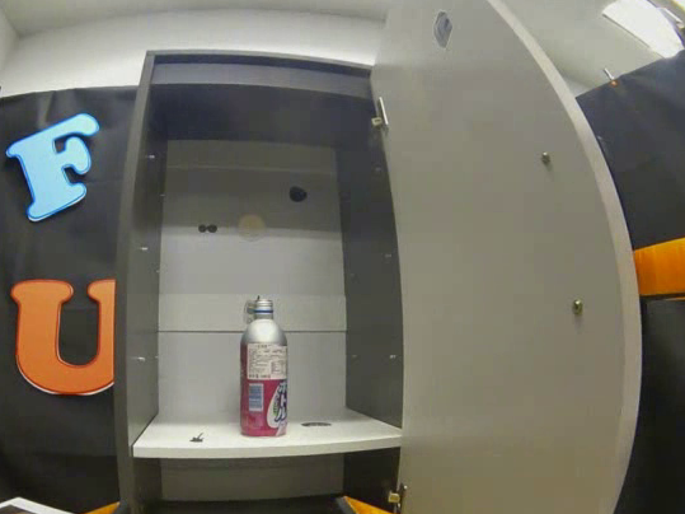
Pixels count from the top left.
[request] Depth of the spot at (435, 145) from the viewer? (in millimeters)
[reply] 467 mm
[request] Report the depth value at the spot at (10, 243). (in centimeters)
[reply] 73.0 cm
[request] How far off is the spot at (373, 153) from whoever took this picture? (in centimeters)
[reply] 63.9 cm
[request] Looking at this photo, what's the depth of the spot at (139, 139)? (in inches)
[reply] 17.9 in
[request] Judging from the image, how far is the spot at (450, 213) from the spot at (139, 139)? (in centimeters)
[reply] 38.7 cm
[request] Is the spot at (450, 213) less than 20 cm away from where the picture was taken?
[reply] No
